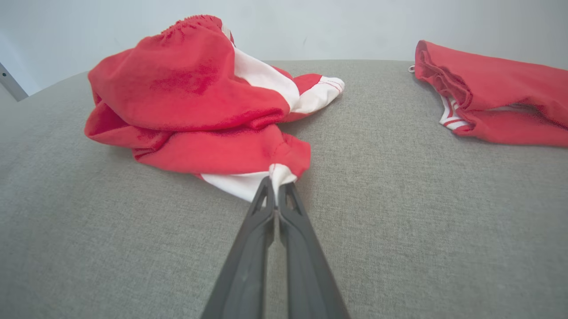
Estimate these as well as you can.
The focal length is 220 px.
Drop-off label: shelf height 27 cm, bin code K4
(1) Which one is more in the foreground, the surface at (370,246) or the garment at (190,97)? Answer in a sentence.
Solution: It looks like the surface at (370,246) is nearer.
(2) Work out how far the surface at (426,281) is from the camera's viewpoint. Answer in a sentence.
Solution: It's 11.7 centimeters away.
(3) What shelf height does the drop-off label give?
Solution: 27 cm
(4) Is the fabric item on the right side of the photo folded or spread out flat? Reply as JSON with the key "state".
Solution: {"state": "folded"}
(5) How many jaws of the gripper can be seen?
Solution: Two gripper jaws can be seen.
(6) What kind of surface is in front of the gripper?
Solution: A grey, fabric-like surface
